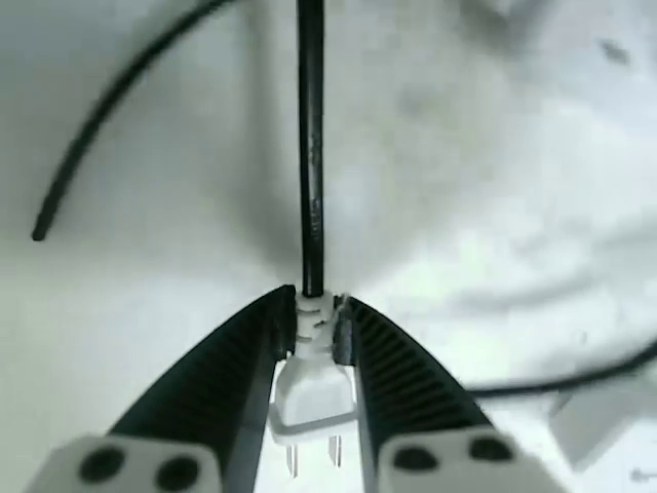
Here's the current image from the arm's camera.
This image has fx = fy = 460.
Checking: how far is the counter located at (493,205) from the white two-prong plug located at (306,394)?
72 millimetres
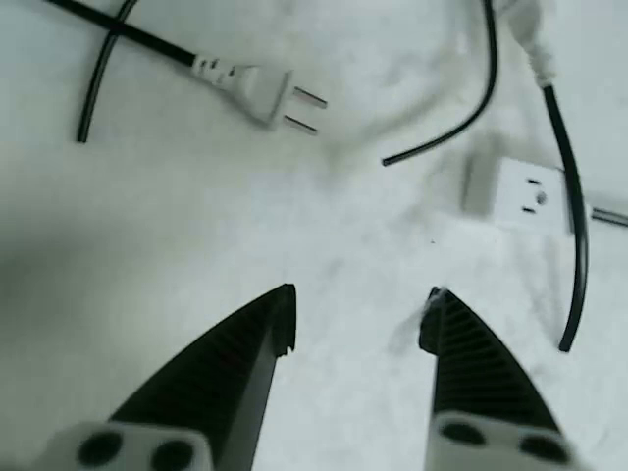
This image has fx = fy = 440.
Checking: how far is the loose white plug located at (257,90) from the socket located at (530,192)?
122 millimetres
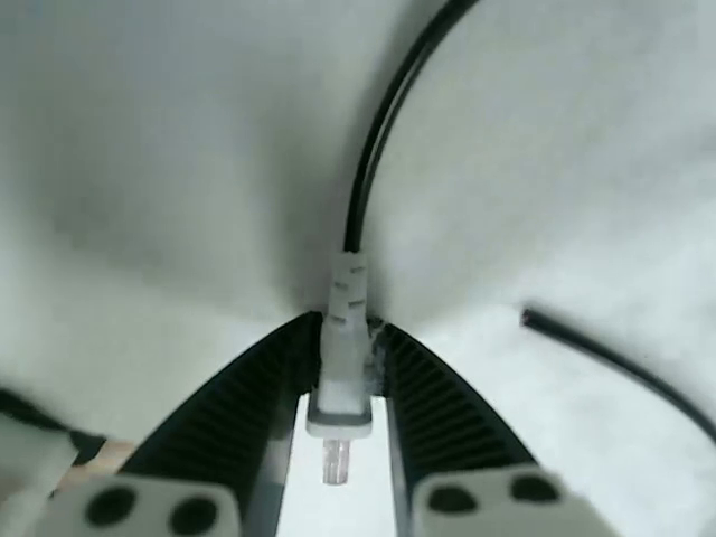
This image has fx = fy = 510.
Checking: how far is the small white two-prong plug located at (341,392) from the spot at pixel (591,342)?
62 millimetres
